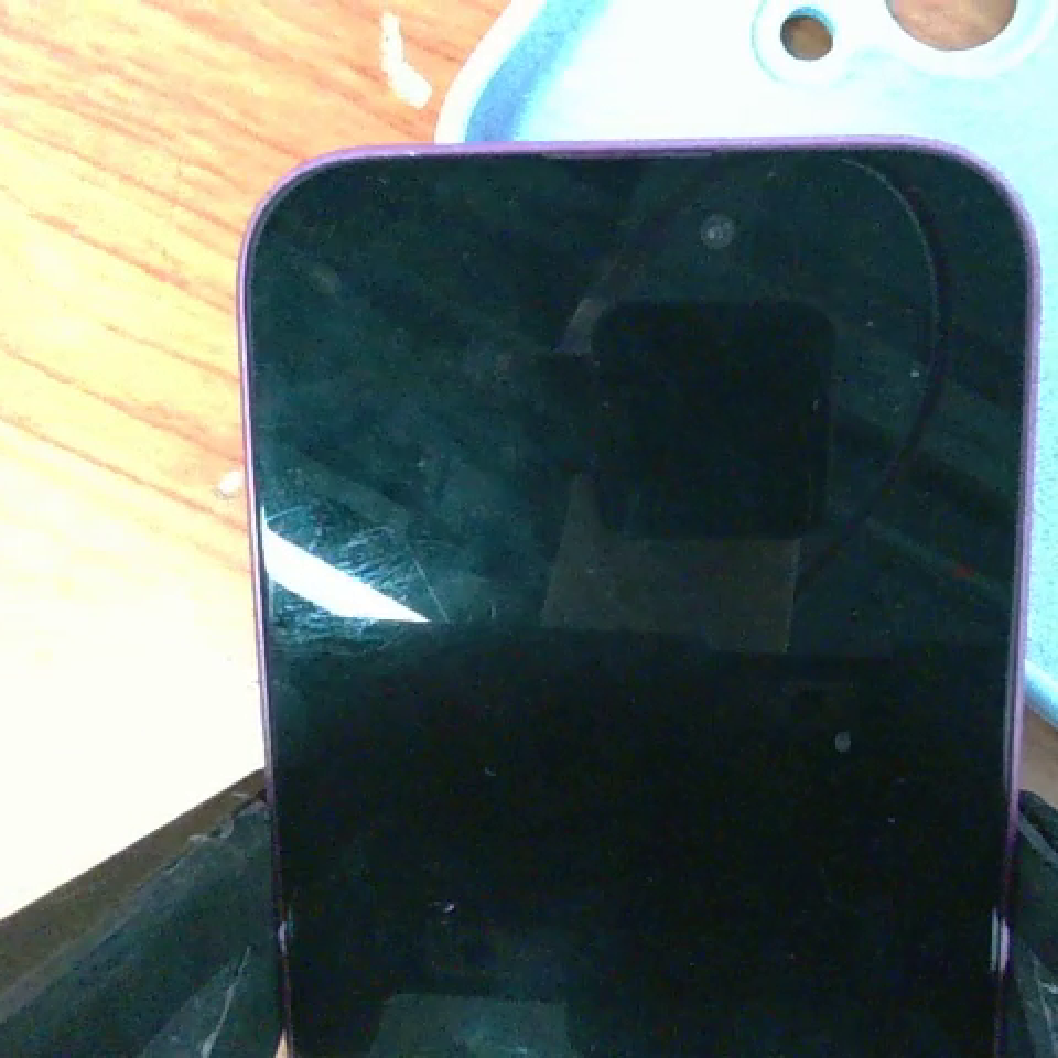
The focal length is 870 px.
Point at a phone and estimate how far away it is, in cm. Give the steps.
Pixel: (642, 439)
Endpoints: (259, 604), (1024, 597)
Span in the image = √((1024 - 259)² + (604 - 597)²) = 765 px
True span ≈ 6.9 cm
Depth = focal length · true span / span in the image = 870 · 6.9 / 765 = 7.8 cm
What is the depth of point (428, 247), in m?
0.075
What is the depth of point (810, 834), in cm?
7.8
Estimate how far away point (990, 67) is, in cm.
9.8
